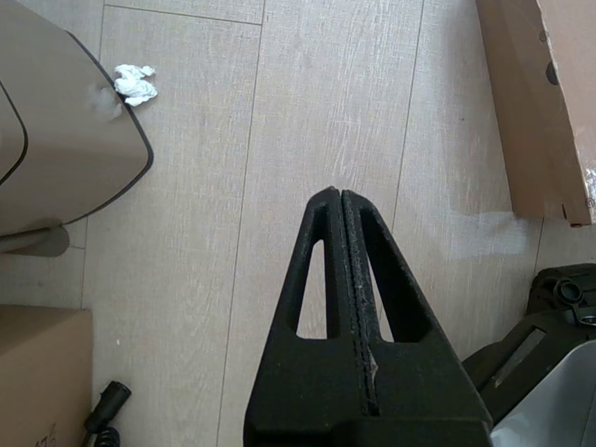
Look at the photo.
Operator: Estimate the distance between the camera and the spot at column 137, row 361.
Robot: 66.2 cm
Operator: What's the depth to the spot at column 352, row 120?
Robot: 61.2 cm
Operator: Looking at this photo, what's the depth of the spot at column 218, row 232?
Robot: 63.7 cm
